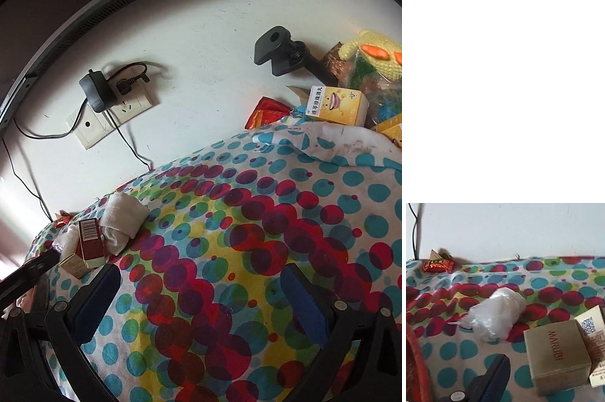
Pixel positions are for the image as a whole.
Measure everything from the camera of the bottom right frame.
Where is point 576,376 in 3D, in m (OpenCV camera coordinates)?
(0.051, 0.056, 0.133)

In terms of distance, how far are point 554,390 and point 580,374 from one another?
1.19 inches

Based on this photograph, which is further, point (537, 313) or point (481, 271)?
point (481, 271)

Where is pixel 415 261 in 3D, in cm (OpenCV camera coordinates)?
(-19.4, -8.3, 38.0)

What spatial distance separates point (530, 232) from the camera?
298mm

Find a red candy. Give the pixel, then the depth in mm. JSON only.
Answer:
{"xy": [439, 266], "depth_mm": 353}

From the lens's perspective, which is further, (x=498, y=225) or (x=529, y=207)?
(x=498, y=225)

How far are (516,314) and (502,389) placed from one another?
0.111 meters

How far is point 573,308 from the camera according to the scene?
0.223m

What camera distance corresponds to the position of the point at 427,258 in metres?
0.385

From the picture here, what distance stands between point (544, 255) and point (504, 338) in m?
0.177

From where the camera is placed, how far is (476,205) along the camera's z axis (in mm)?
288

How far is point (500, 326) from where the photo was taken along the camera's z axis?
19.6 cm

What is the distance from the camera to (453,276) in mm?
335

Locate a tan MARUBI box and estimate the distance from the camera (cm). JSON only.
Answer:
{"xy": [557, 359], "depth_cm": 13.3}

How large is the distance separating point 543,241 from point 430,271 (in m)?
0.220

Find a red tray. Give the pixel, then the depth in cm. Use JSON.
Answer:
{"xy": [418, 371], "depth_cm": 15.8}

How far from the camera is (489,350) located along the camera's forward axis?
204 mm

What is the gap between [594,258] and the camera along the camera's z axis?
0.941 ft

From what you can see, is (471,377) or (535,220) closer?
(471,377)
